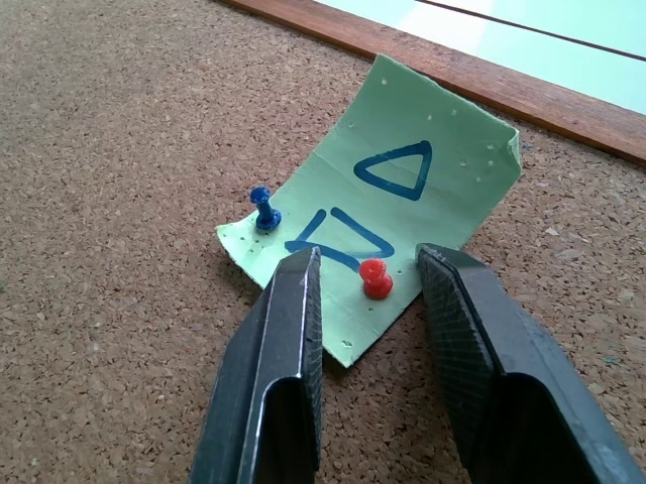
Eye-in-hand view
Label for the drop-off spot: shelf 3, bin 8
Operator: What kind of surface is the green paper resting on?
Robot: The green paper is on a brown cork surface.
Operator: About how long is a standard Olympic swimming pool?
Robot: 50 metres
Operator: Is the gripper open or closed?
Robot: The gripper is open.
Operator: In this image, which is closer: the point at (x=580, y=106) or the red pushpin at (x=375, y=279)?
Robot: red pushpin at (x=375, y=279)
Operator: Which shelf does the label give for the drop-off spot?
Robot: The label gives shelf 3.
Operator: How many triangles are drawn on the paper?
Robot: Two triangles
